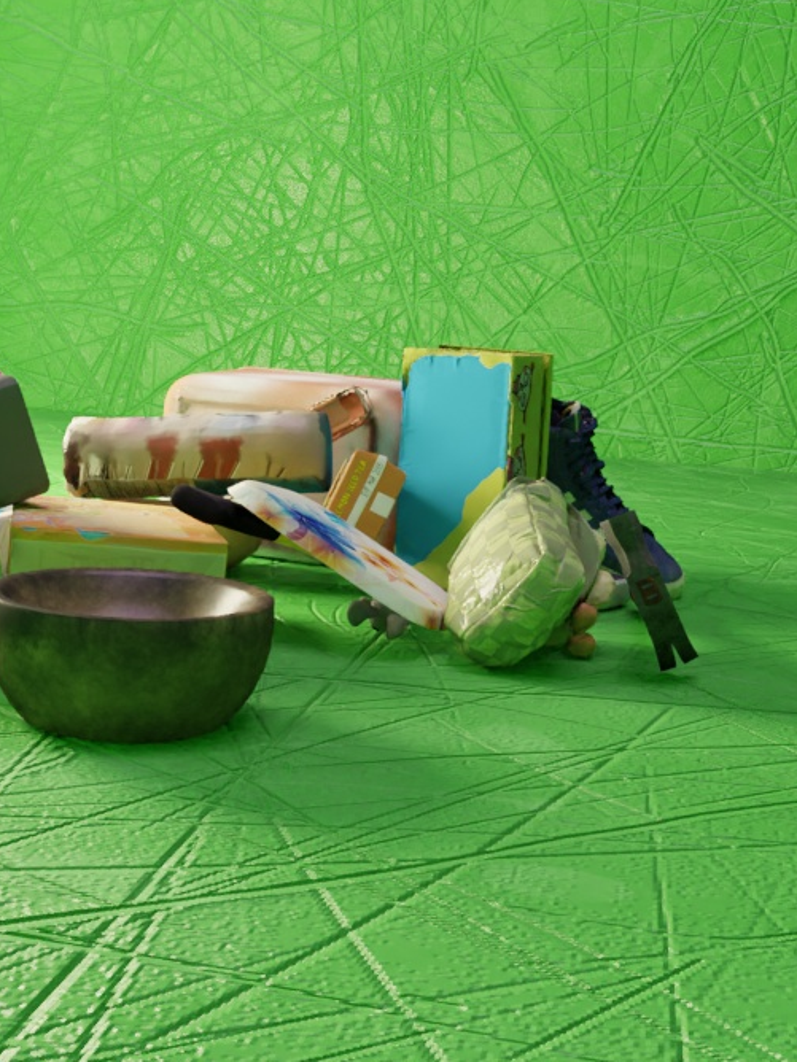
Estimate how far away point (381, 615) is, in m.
1.08
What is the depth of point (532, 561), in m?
1.00
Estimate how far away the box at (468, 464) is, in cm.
131.9
